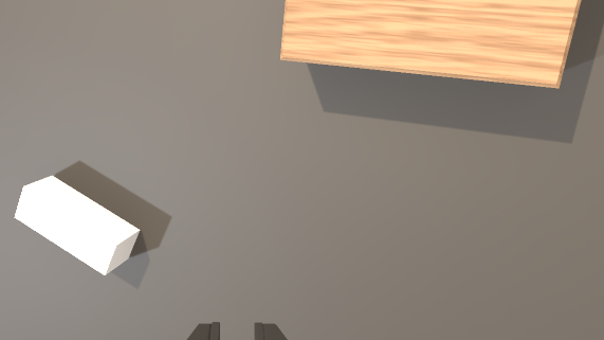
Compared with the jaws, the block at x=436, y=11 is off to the right.
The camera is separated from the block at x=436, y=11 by 18.2 centimetres.
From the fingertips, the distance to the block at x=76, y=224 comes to 16.9 centimetres.
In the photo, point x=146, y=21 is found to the left of the gripper.
